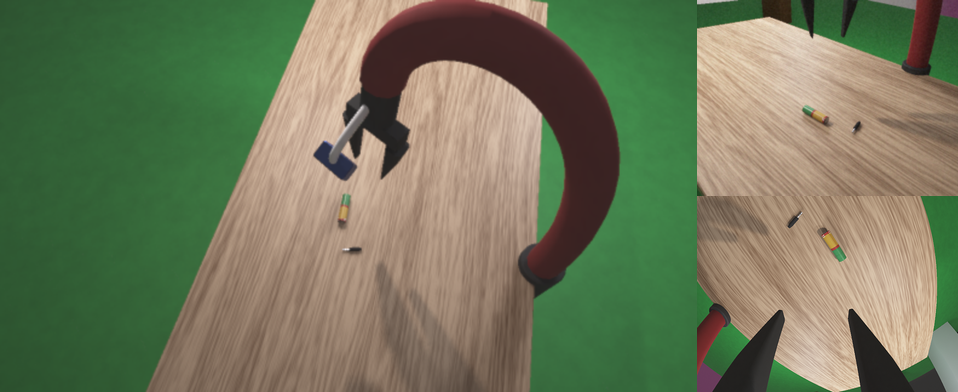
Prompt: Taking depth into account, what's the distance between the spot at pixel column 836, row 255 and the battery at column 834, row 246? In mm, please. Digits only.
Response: 19

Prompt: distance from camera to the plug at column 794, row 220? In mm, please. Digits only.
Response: 209

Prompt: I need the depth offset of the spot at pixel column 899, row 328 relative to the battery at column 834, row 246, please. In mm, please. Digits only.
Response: 152

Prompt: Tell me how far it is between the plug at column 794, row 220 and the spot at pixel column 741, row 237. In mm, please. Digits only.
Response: 131

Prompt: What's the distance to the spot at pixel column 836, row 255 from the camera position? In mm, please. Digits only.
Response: 240

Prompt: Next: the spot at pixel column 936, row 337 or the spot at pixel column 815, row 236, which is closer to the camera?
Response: spot at pixel column 815, row 236

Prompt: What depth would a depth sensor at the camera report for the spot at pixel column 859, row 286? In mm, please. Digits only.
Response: 294

